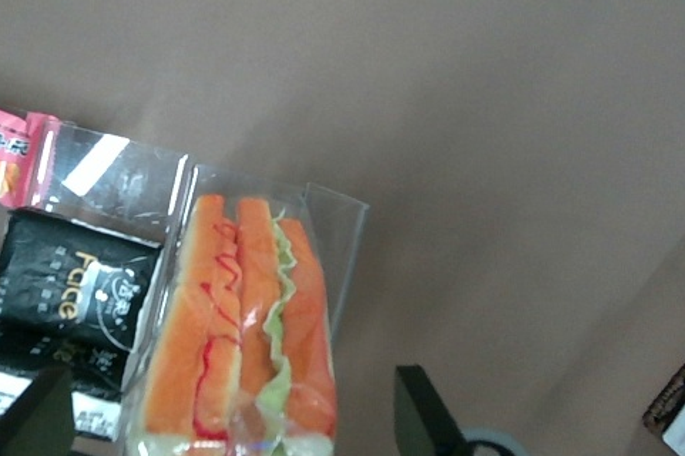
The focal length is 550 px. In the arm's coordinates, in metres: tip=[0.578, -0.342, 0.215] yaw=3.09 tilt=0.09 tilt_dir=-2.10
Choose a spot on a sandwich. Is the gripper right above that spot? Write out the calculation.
Sandwich: at (239, 352)
Spot straight below the gripper: (238, 371)
Offset right in the image ≈ 0.001 m
Offset up in the image ≈ 0.008 m
Image right, in the arm's axes = (cos(yaw), sin(yaw)) = (cos(3.09), sin(3.09)) = (-0.999, 0.052)
Image up, in the arm's axes = (-sin(yaw), cos(yaw)) = (-0.052, -0.999)
Move = offset right × image right + offset up × image up = 0.001 × (-0.999, 0.052) + 0.008 × (-0.052, -0.999) = (-0.001, -0.008) m
Goal = tip + move = (0.578, -0.342) + (-0.001, -0.008) = (0.577, -0.350) m
Length of the move = √((-0.001)² + (-0.008)²) = 0.008 m
Lined up (within 0.02 m)? 0.008 < 0.02, so yes
